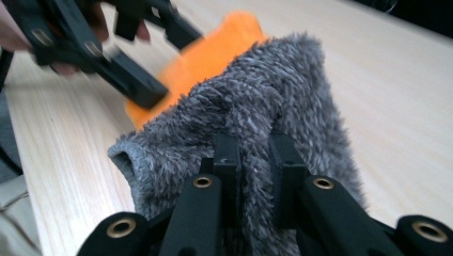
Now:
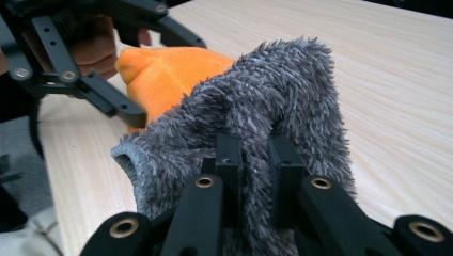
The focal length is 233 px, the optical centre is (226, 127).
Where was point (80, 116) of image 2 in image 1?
[59, 86]
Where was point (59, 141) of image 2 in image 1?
[32, 112]
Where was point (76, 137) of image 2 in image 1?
[54, 109]
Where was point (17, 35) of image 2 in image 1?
moved
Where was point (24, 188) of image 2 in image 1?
out of view
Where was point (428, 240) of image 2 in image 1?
on the gripper
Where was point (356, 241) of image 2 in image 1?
on the gripper
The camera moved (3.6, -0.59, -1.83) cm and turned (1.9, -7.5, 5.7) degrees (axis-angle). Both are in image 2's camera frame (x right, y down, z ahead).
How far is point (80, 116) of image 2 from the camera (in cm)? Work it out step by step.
In image 1: (59, 86)
Lens distortion: small
With the camera's turn undone = (59, 86) rotated by (-1.9, 7.5, -5.7) degrees = (99, 111)
Shift in x = 99 − 80 = 19 px
Pixels from centre = 99 − 226 = -127 px
Depth = (focal length × move right − pixels from centre × move ahead) / shift = (233 × 3.6 − (-127) × (-1.83)) / 19 = (838.8 − 232.41) / 19 = 606.39 / 19 = 31.9 cm
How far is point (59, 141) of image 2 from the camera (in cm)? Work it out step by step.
In image 1: (32, 112)
Lens distortion: small
With the camera's turn undone = (32, 112) rotated by (-1.9, 7.5, -5.7) degrees = (79, 137)
Shift in x = 79 − 59 = 20 px
Pixels from centre = 79 − 226 = -147 px
Depth = (focal length × move right − pixels from centre × move ahead) / shift = (233 × 3.6 − (-147) × (-1.83)) / 20 = (838.8 − 269.01) / 20 = 569.79 / 20 = 28.5 cm
